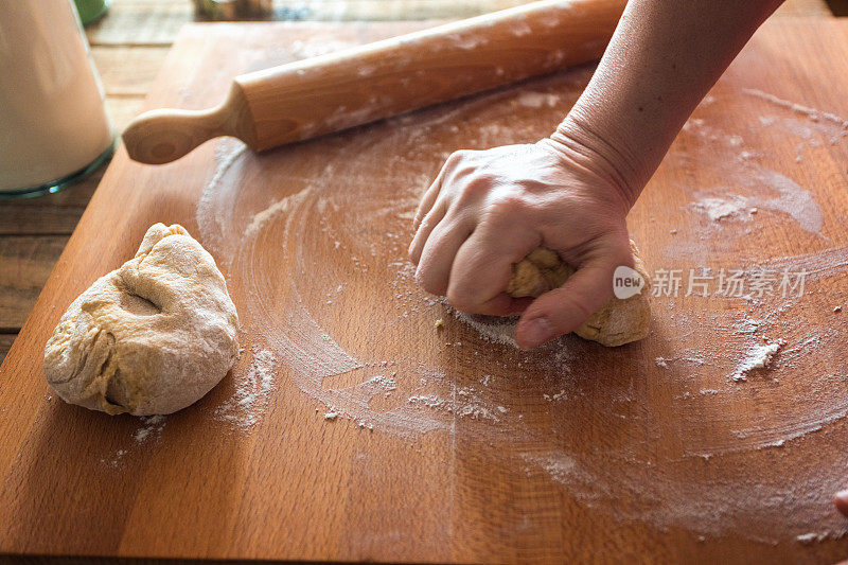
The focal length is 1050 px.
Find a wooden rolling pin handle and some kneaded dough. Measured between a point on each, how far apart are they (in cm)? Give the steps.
Wooden rolling pin handle: at (186, 129), depth ≈ 65.5 cm
Kneaded dough: at (146, 332), depth ≈ 51.1 cm
Gap in the image plane ≈ 12.1 cm
Depth gap = 65.5 - 51.1 = 14.4 cm
Straight-line distance = √(gap in the image plane² + depth gap²) = √(12.1² + 14.4²) = 18.8 cm
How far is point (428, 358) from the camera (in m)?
0.548
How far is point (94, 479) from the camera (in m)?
0.500
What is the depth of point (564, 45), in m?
0.719
